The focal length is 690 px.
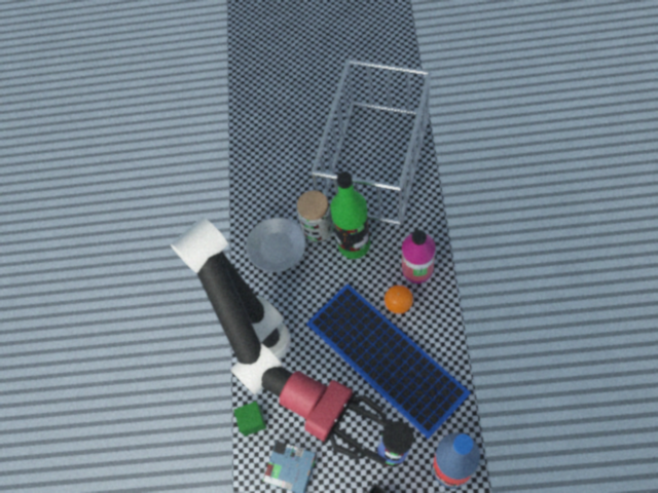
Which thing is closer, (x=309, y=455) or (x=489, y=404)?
(x=309, y=455)

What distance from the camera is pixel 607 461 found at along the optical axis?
2.074m

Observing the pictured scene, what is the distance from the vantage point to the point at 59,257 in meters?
2.553

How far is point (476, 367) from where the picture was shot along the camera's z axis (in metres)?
2.232

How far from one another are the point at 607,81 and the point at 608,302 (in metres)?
0.905

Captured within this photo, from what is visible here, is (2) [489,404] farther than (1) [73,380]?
No

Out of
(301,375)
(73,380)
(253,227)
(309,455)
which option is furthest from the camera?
(73,380)

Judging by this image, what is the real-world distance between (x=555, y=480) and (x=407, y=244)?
106.3 centimetres

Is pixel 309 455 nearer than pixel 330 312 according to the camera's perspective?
Yes

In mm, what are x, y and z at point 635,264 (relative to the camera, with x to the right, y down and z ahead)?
(1030, 60, 2328)

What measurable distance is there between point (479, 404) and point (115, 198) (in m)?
1.522

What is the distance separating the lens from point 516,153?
8.375ft

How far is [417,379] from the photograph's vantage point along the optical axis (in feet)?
4.758

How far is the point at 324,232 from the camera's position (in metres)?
1.590

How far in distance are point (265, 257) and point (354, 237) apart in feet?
0.783

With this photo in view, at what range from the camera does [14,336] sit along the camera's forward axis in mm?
2435

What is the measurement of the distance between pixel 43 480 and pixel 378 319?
4.484 feet

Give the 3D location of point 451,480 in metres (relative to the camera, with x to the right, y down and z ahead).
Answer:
(0.222, 0.422, 1.253)

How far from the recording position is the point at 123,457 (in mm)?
2218

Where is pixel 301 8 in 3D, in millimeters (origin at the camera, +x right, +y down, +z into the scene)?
(-76, -666, 1941)

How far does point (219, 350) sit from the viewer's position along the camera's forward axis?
7.676ft

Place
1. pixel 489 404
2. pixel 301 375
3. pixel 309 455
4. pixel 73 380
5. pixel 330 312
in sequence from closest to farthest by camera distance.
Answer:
1. pixel 301 375
2. pixel 309 455
3. pixel 330 312
4. pixel 489 404
5. pixel 73 380

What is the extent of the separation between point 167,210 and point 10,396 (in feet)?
2.743
